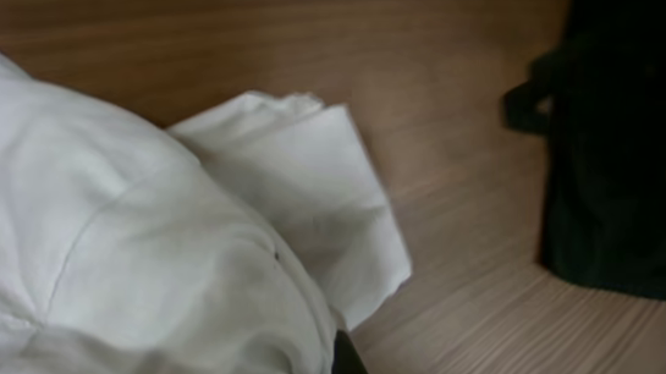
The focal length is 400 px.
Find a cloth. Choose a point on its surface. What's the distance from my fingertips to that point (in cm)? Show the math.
Where the fingertips would meet: at (309, 350), depth ~ 9.5 cm
Cloth: at (279, 149), depth ~ 25.0 cm
Forward = object depth - fingertip depth = 25.0 - 9.5 = 15.5 cm
Right of the fingertips ~ -2.1 cm
Down from the fingertips ~ -7.2 cm
Total distance = sqrt(forward**2 + right**2 + down**2) = sqrt(15.5**2 + (-2.1)**2 + (-7.2)**2) = 17.2 cm
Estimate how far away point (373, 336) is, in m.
0.268
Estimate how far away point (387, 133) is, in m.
0.287
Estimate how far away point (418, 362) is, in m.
0.286
